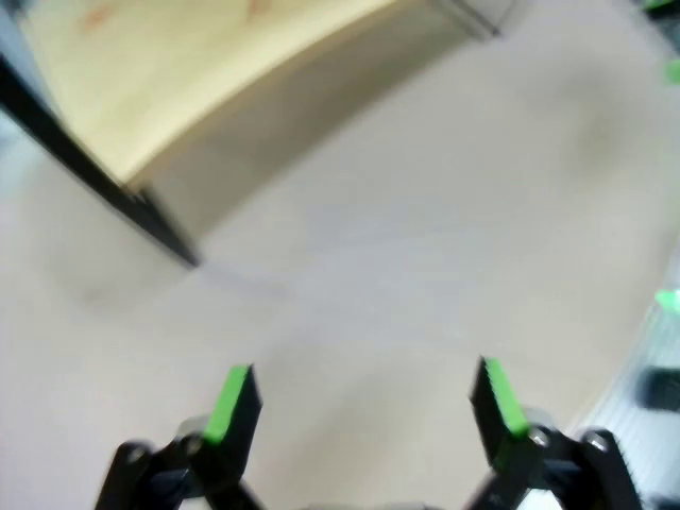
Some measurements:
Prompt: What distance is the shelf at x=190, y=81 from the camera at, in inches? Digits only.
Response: 6.2

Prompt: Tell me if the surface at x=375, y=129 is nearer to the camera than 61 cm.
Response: yes

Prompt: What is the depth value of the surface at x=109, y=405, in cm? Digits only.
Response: 27.7

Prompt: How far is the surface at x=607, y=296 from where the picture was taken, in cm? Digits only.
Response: 38.8

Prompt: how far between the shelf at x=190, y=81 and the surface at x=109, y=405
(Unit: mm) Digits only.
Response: 273

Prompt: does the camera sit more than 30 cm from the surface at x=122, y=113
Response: no

